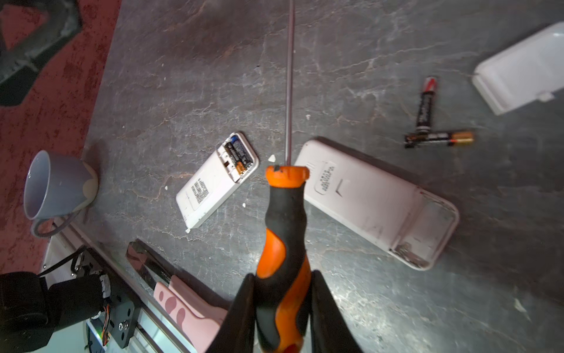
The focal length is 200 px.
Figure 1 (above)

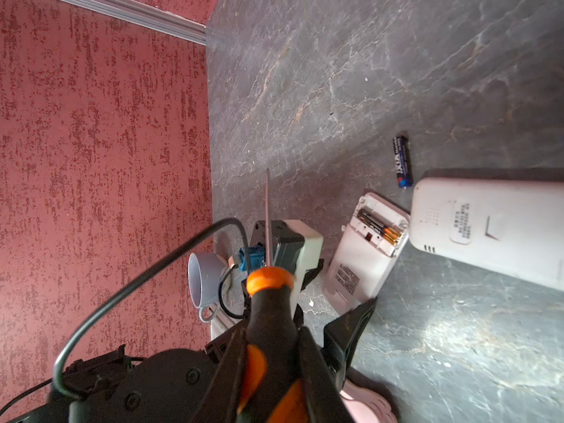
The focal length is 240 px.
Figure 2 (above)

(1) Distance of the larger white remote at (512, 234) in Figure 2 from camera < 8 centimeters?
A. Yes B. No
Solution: B
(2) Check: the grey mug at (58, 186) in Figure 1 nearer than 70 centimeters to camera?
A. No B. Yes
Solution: B
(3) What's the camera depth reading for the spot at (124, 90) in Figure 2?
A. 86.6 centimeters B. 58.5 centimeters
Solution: B
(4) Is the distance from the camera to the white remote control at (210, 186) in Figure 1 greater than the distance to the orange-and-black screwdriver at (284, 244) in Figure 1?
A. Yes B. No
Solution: A
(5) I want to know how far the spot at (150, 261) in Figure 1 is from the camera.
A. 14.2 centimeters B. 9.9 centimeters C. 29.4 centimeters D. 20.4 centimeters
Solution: C
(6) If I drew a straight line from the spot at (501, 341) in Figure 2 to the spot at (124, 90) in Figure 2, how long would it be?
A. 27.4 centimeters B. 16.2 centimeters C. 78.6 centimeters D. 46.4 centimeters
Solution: C
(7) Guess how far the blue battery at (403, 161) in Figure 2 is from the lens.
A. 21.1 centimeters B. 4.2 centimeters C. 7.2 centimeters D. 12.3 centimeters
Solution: A
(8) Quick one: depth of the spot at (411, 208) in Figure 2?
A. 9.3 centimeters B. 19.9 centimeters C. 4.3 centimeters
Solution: B
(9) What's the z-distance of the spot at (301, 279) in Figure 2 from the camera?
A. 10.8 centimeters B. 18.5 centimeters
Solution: B
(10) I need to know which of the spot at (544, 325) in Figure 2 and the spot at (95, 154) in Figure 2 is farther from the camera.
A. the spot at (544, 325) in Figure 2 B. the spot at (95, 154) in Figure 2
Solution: B
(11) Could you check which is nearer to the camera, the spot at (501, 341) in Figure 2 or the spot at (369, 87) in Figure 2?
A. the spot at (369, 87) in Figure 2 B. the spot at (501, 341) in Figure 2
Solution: B
